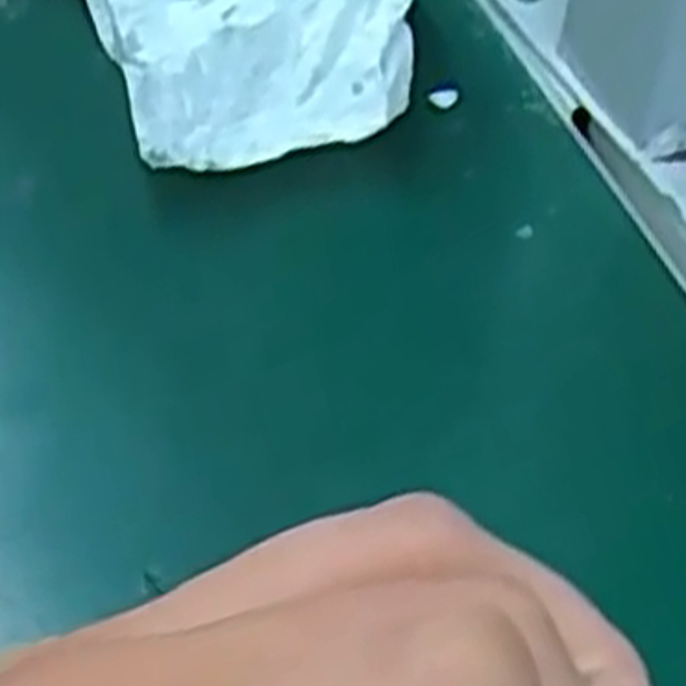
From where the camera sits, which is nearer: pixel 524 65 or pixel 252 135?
pixel 252 135

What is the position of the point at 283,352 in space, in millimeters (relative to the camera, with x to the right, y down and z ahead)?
(-12, 2, 289)

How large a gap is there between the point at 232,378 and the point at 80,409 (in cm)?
3.2

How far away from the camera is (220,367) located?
0.284m

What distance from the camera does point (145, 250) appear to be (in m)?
0.295

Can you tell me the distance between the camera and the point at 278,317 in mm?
291

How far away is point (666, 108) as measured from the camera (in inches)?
12.04

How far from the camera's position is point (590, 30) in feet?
1.045

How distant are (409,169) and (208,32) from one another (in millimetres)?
51

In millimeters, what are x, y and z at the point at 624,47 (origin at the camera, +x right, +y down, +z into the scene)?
(56, -59, 307)

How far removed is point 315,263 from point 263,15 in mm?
55

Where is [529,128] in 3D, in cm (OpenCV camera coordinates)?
(4.0, -4.6, 32.3)

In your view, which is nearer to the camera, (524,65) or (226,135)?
(226,135)

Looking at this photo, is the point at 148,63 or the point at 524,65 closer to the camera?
the point at 148,63

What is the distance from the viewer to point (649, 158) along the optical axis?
311mm

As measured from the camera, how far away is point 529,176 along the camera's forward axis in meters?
0.311

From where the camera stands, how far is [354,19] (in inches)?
12.23

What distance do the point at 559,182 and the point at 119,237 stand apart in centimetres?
9.3

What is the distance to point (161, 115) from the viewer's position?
29.3 centimetres
